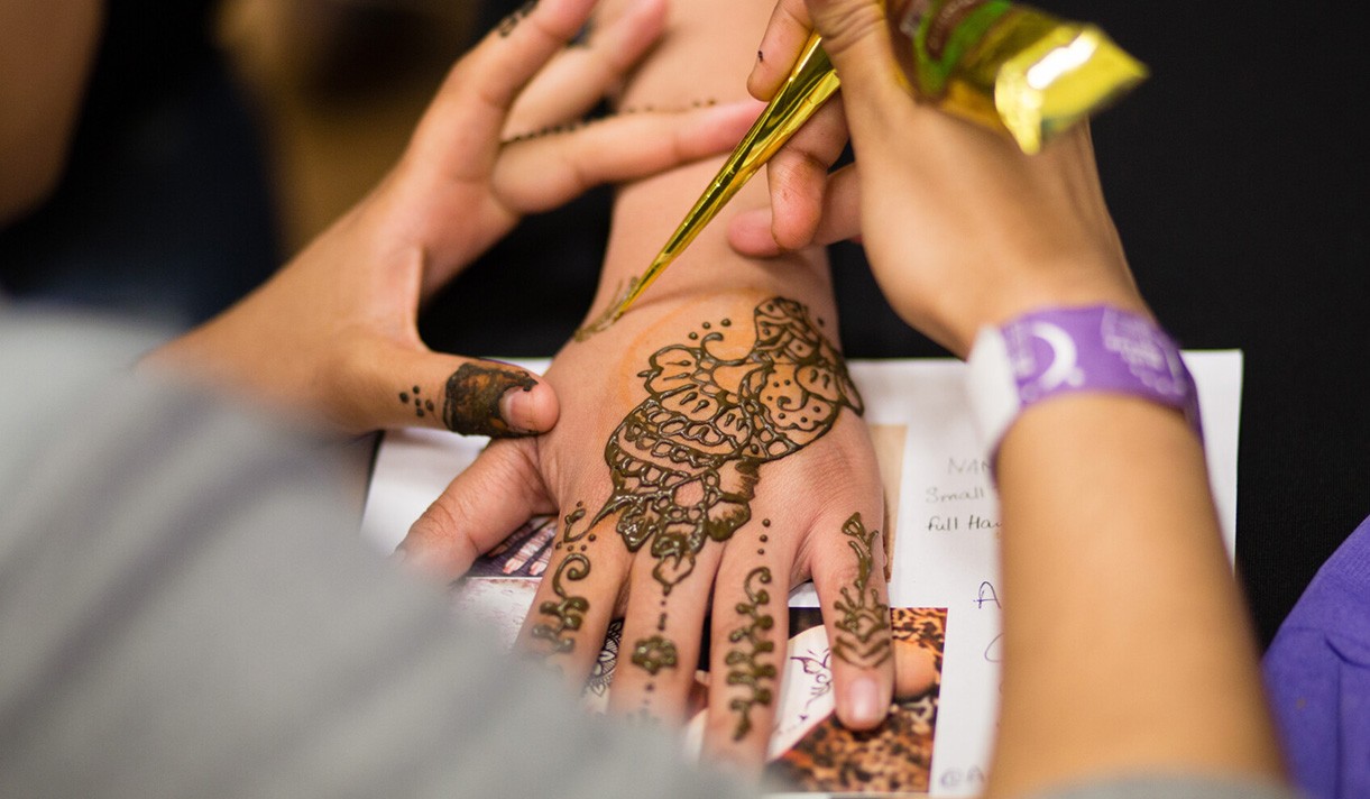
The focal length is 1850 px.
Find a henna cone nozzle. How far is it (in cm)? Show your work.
Position in the image: (744, 159)
Edge pixels: (605, 327), (826, 55)
Apparent size = √((826 − 605)² + (327 − 55)²) = 350 px
Actual size ≈ 11.5 cm
Depth = focal length × actual size / apparent size = 1850 × 11.5 / 350 = 60.8 cm
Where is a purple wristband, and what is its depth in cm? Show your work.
Position in the image: (1074, 364)
Edge pixels: (967, 372), (1178, 358)
Apparent size = √((1178 − 967)² + (372 − 358)²) = 211 px
Actual size ≈ 5.7 cm
Depth = focal length × actual size / apparent size = 1850 × 5.7 / 211 = 50.0 cm
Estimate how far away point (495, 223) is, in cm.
76.2
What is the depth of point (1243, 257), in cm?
69.7
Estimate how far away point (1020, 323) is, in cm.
50.9
